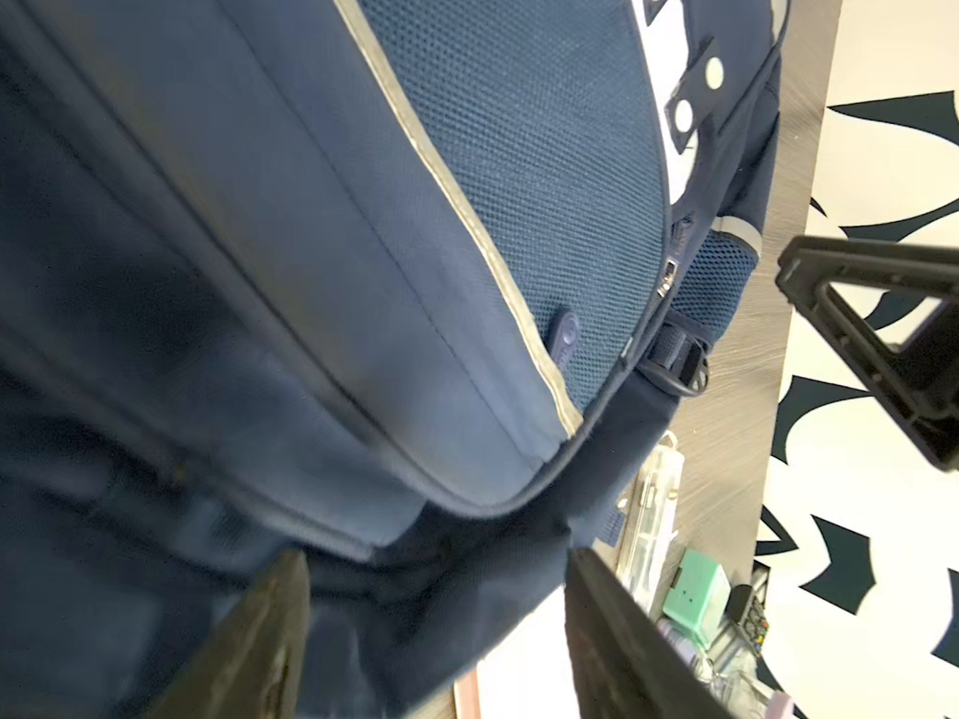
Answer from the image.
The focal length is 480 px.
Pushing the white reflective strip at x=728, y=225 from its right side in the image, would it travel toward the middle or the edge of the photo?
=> the middle
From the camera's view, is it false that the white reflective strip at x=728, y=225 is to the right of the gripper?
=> no
